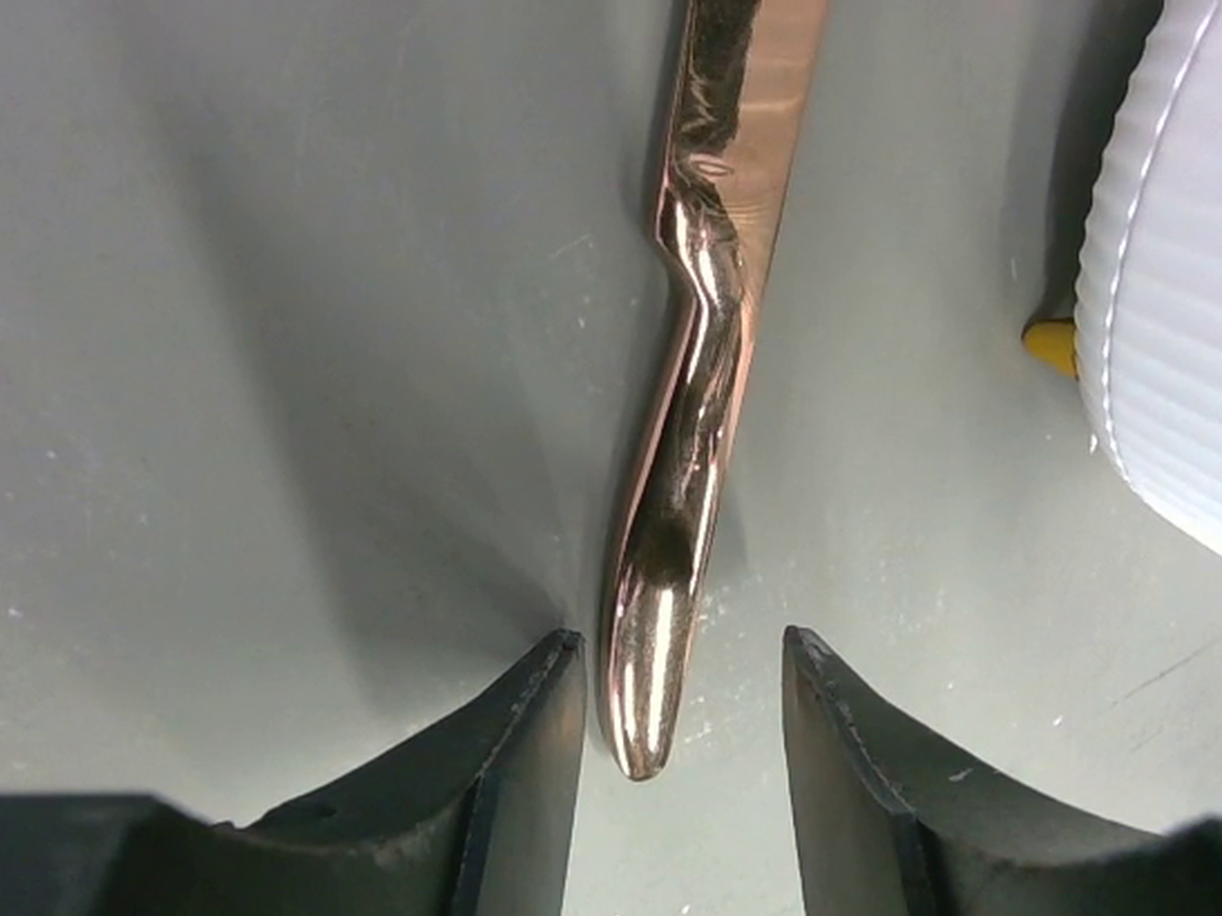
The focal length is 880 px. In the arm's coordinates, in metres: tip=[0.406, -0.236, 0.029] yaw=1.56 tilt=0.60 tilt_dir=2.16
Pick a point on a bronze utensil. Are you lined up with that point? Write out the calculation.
Bronze utensil: at (698, 358)
Spot straight below the gripper: (668, 636)
Error right in the picture ~ 0.006 m
Error up in the picture ~ 0.050 m
Picture right, in the arm's axes = (cos(yaw), sin(yaw)) = (cos(1.56), sin(1.56)) = (0.011, 1.000)
Picture up, in the arm's axes = (-sin(yaw), cos(yaw)) = (-1.000, 0.011)
Move = error right * picture right + error up * picture up = 0.006 * (0.011, 1.000) + 0.050 * (-1.000, 0.011) = (-0.050, 0.007) m
Goal = tip + move = (0.406, -0.236) + (-0.050, 0.007) = (0.356, -0.229) m
Length of the move = sqrt((-0.050)**2 + 0.007**2) = 0.050 m
Lined up (within 0.02 m)? 0.050 >= 0.02, so no
